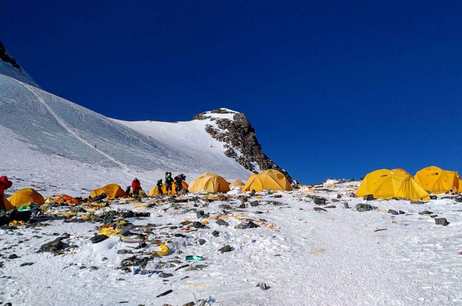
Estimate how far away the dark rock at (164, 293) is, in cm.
535.9
